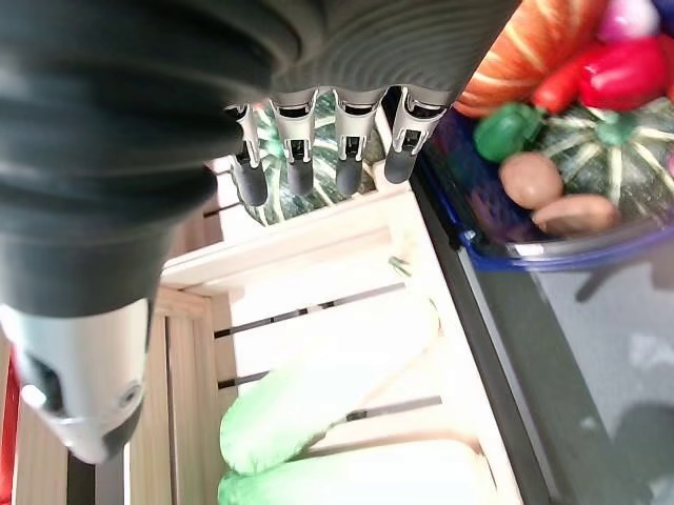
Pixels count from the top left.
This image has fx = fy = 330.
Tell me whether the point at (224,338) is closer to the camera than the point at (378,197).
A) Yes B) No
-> B
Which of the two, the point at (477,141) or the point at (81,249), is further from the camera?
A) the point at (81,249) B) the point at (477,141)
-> B
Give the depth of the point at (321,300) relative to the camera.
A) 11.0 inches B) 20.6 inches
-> B
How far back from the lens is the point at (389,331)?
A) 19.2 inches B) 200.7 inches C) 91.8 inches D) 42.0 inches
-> A
